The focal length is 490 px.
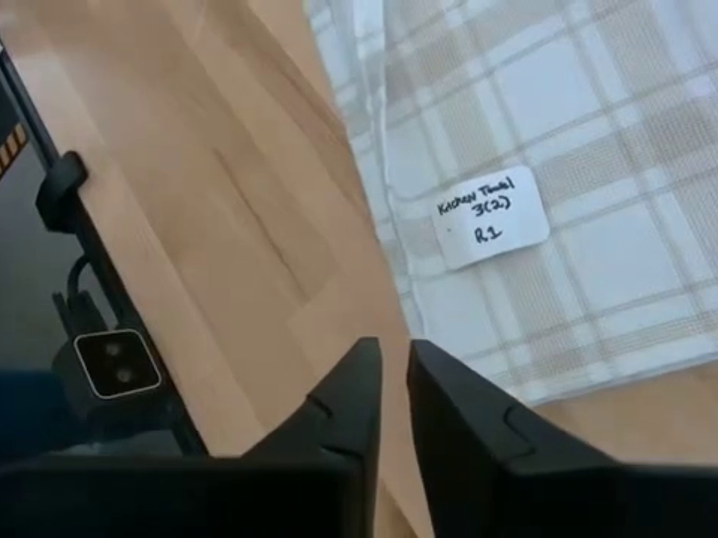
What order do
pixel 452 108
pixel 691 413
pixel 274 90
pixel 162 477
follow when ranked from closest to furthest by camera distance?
1. pixel 162 477
2. pixel 691 413
3. pixel 452 108
4. pixel 274 90

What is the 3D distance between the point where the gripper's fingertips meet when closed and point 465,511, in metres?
0.04

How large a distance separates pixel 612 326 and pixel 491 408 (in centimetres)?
14.7

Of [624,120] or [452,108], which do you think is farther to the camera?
[452,108]

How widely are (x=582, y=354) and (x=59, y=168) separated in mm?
364

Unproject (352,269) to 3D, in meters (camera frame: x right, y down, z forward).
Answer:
(-0.004, 0.000, 0.250)

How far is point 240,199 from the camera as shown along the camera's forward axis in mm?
284

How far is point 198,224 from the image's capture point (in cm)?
29.8

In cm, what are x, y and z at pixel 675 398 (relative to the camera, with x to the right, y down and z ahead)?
(12.2, 5.0, 18.6)

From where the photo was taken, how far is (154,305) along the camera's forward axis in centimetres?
31.2

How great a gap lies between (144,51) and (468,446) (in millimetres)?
350

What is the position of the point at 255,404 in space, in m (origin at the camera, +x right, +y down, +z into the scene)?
(-0.059, 0.077, 0.274)

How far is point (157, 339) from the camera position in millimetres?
309

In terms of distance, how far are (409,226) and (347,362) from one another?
153 millimetres

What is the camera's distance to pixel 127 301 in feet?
1.06

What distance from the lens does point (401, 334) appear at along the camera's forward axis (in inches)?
9.30

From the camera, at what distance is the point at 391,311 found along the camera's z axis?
0.785ft

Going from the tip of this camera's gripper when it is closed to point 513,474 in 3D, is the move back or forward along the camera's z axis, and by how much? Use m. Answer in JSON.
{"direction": "back", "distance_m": 0.054}

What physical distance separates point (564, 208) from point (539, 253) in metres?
0.02

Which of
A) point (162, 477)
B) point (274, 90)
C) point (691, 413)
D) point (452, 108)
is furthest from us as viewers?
point (274, 90)

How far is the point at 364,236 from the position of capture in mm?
247

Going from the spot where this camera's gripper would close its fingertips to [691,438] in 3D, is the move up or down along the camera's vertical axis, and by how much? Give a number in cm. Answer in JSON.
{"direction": "down", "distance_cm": 4.5}

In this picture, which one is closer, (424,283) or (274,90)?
(424,283)

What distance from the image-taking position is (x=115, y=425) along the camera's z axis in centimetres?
26.6

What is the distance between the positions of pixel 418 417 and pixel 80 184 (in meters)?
0.35

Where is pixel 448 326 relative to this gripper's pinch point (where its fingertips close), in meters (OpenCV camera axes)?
(0.032, 0.008, 0.115)

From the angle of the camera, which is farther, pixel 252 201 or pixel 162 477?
pixel 252 201
